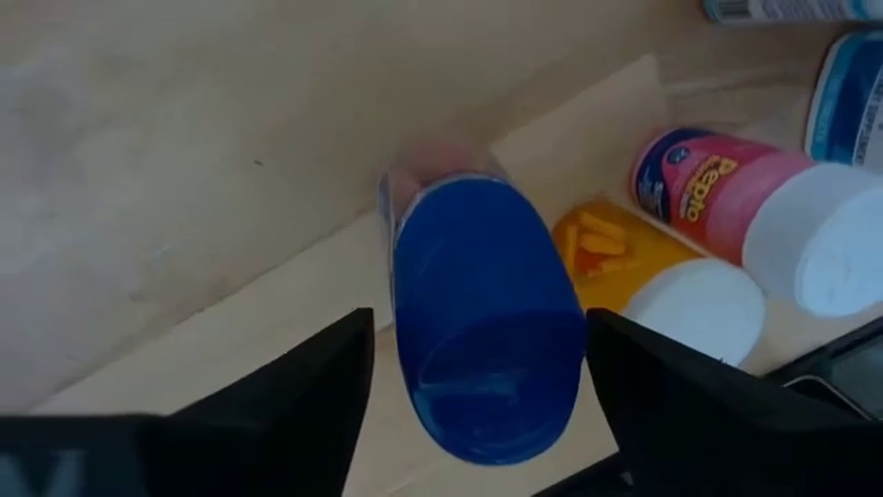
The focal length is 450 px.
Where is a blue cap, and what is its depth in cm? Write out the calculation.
Location: (489, 312)
Edges: (397, 343), (575, 298)
Size in pixels = √((575 - 397)² + (343 - 298)²) = 184 px
Physical size ≈ 3.6 cm
Distance = focal length × physical size / size in pixels = 450 × 3.6 / 184 = 8.8 cm
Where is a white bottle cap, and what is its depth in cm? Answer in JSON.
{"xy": [700, 304], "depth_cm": 12.4}
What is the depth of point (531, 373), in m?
0.09
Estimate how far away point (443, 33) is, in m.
0.14
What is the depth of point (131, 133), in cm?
14.0
